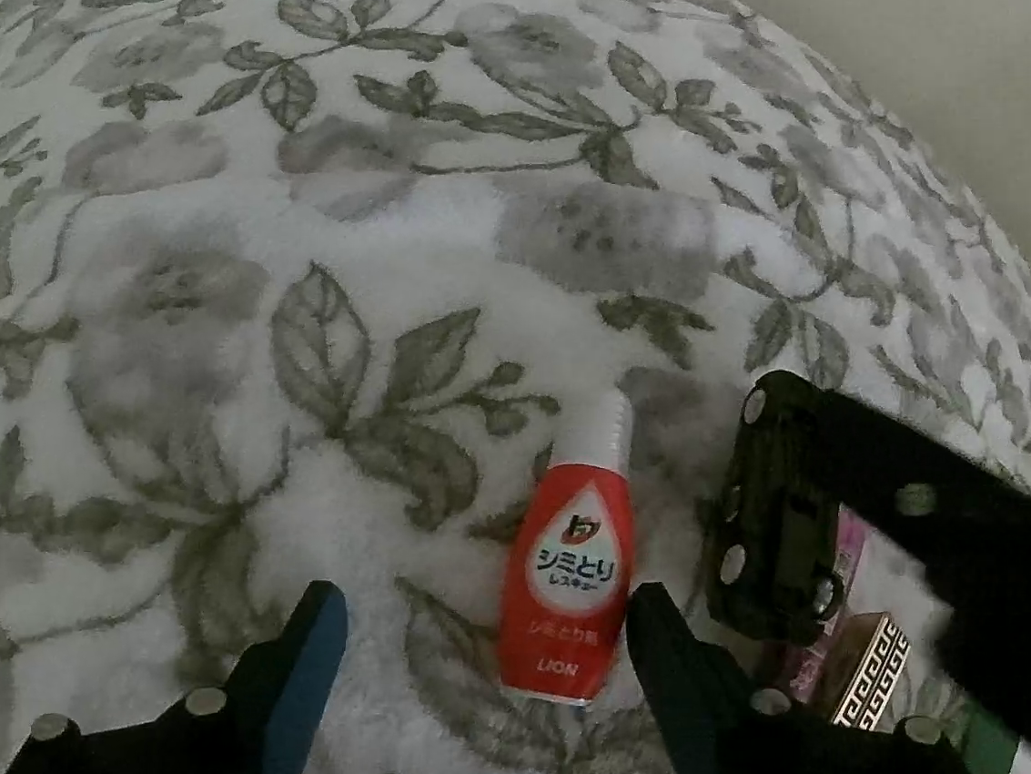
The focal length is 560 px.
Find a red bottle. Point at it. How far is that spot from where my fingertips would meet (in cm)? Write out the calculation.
Where the fingertips would meet: pixel (481, 595), depth ≈ 13.1 cm
Red bottle: pixel (562, 585), depth ≈ 11.6 cm
Ahead = object depth - fingertip depth = 11.6 - 13.1 = -1.5 cm
Right of the fingertips ≈ 1.7 cm
Down from the fingertips ≈ -0.6 cm
Distance = √(ahead² + right² + down²) = √((-1.5)² + 1.7² + (-0.6)²) = 2.3 cm
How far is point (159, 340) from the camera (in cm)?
13.1
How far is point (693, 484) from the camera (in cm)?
14.7
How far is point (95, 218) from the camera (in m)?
0.132
